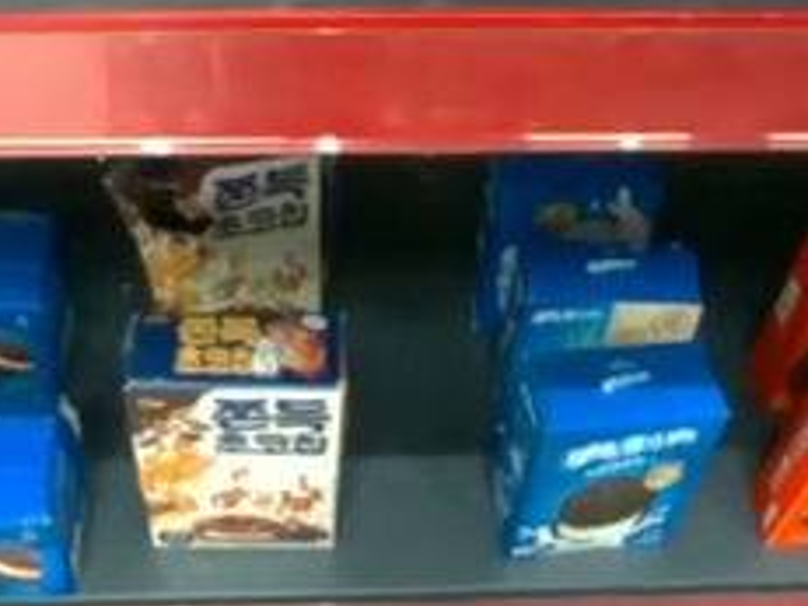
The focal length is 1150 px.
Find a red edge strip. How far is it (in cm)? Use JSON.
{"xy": [428, 78], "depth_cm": 30.6}
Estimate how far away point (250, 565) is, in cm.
65.3
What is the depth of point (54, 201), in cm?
76.1
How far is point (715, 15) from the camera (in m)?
0.301
